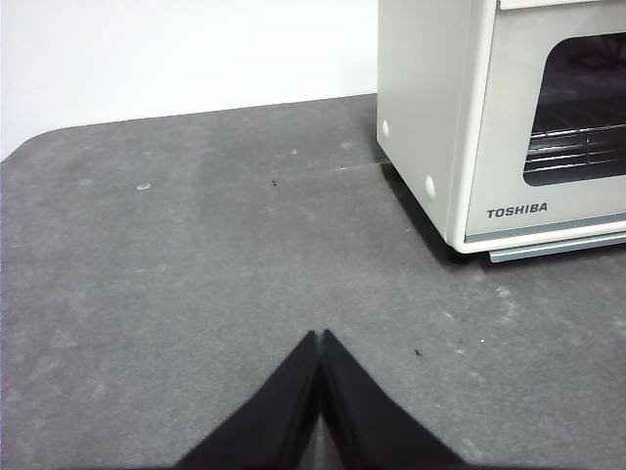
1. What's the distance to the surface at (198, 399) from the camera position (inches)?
9.9 in
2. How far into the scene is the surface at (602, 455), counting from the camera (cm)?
20.9 cm
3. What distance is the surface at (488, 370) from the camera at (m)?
0.255 m
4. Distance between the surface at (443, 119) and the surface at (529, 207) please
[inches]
3.1 in
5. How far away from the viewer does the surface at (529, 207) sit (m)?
0.290 m
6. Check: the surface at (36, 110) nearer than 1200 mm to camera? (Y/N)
Y
